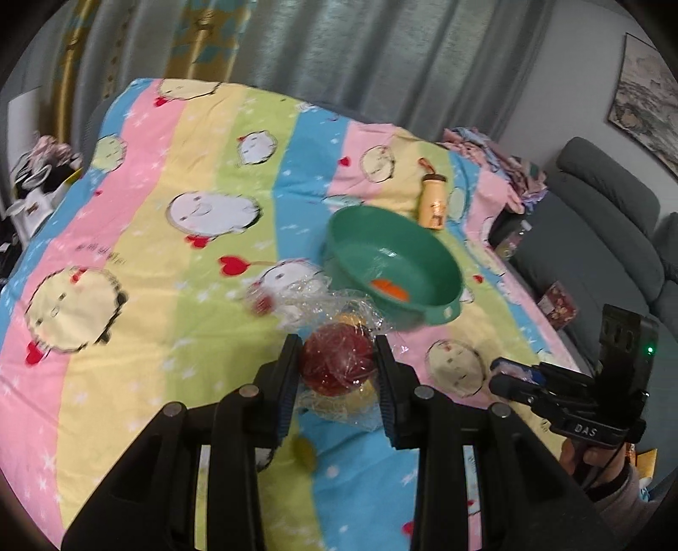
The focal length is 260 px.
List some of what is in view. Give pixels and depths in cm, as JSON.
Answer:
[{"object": "plastic-wrapped red fruit", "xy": [337, 365], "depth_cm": 10.0}]

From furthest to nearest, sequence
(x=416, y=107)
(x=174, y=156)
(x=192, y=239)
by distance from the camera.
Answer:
1. (x=416, y=107)
2. (x=174, y=156)
3. (x=192, y=239)

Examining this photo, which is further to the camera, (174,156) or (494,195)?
(494,195)

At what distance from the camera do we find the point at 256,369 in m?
0.23

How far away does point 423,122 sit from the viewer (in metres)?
1.02

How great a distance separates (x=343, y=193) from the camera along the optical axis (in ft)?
1.89

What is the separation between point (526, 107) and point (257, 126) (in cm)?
152.1

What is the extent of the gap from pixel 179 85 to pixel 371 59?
738 millimetres

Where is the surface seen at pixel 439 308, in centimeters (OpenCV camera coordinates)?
(11.3, 3.6, 28.0)

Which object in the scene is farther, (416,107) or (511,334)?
(416,107)

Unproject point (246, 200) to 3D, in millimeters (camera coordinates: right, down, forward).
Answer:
(-176, -144, 452)

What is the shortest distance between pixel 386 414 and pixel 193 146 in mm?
551

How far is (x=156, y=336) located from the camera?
0.21 m

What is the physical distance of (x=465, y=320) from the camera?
0.40 metres

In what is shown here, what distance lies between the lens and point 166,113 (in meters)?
0.36

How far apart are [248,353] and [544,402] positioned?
27.0 centimetres

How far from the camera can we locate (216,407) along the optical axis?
0.225 feet

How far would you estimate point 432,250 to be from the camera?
412 mm
